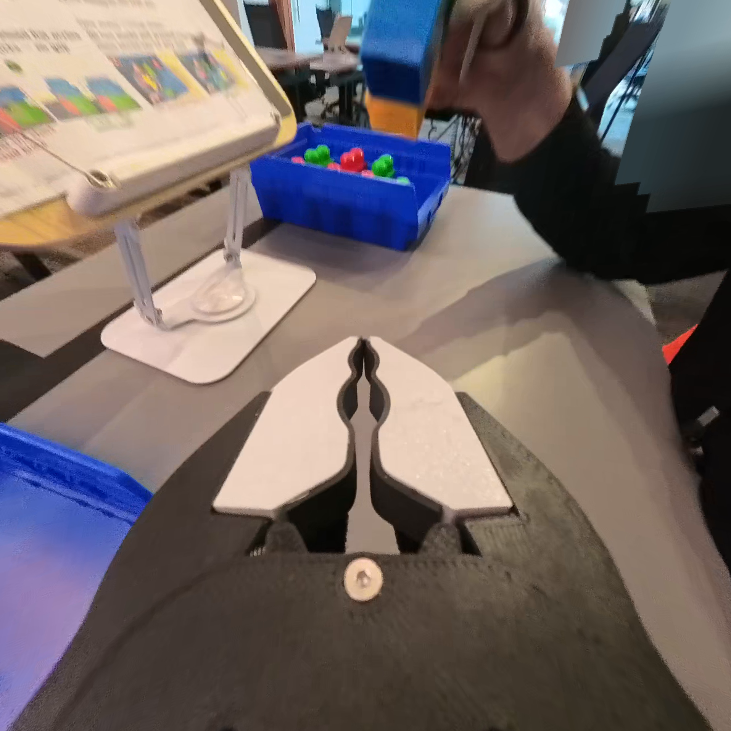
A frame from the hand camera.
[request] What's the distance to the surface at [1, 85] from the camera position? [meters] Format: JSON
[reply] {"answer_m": 0.176}
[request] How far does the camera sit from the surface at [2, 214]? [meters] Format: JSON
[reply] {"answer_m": 0.168}
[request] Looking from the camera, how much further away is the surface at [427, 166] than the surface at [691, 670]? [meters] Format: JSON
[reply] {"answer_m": 0.373}
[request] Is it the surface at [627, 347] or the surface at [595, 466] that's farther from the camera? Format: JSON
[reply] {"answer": "surface at [627, 347]"}
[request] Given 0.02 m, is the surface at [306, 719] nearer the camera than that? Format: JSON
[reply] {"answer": false}
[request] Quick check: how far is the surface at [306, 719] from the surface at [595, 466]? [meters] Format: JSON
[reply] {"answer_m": 0.311}
